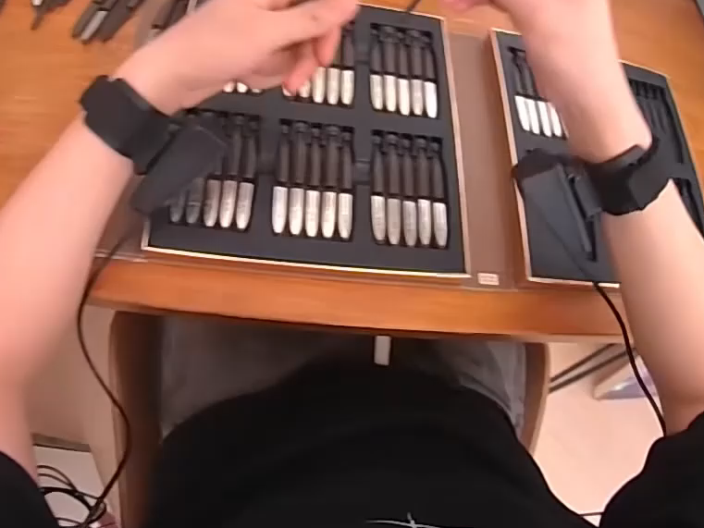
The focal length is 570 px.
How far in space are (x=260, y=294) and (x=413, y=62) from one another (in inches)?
9.31

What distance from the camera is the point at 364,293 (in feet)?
1.282

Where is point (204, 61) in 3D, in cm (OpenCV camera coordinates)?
(-8.2, -11.3, 29.7)

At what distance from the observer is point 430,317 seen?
40.8cm

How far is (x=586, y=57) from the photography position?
0.275 m

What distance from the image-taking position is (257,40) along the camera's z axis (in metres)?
0.300

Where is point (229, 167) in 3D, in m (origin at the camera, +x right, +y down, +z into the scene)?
(-0.086, -0.067, 0.390)

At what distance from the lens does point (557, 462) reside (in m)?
0.994

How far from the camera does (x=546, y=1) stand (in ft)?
0.864

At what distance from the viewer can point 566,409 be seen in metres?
1.127

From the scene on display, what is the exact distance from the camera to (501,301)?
0.420 metres

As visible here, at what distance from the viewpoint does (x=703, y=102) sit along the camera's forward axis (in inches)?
21.86

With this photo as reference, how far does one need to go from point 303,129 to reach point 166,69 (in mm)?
139

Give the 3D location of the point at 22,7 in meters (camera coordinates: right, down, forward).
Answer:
(-0.297, -0.225, 0.412)
